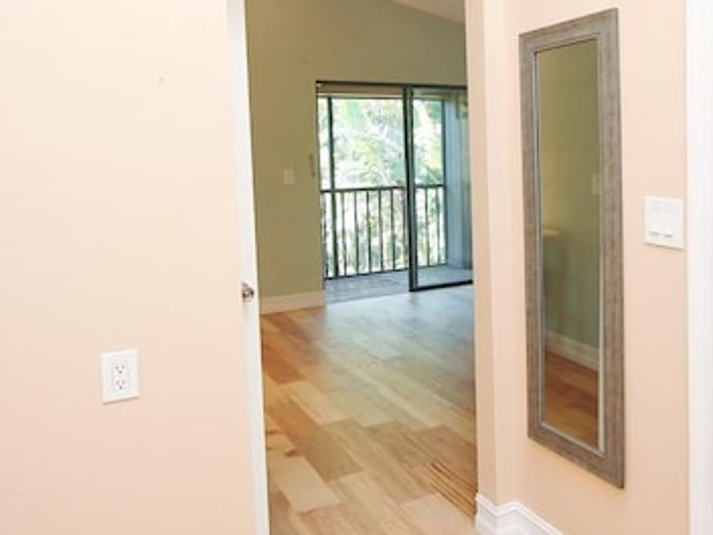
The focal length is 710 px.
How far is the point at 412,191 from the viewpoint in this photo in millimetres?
6718

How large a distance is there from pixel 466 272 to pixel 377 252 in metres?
0.98

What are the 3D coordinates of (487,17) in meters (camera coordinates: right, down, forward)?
(0.42, -0.81, 2.21)

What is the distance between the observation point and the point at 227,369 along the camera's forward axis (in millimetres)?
2025

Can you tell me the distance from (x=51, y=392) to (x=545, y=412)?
1.44 m

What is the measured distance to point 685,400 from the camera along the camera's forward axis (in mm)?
1729

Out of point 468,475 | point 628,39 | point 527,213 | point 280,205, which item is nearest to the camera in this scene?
point 628,39

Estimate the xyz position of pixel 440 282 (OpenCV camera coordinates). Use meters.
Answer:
(0.87, 0.15, 7.13)

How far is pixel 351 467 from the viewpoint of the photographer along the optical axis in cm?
318

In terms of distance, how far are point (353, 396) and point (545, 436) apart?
1899mm

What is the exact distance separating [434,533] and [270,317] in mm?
3784

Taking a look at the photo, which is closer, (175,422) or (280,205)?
(175,422)

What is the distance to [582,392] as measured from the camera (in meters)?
2.13

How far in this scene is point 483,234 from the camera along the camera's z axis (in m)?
2.35

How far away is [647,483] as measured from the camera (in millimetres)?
1891

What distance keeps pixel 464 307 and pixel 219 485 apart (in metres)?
4.25

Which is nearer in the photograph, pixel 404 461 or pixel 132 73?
pixel 132 73

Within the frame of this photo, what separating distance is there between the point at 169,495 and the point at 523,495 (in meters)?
1.18

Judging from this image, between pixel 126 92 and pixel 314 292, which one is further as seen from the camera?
pixel 314 292

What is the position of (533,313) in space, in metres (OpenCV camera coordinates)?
(0.59, 0.15, 2.29)

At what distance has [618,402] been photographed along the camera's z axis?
194 centimetres

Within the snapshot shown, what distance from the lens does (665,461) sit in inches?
71.7

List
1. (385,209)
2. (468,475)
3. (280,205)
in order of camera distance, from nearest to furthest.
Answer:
(468,475) < (280,205) < (385,209)
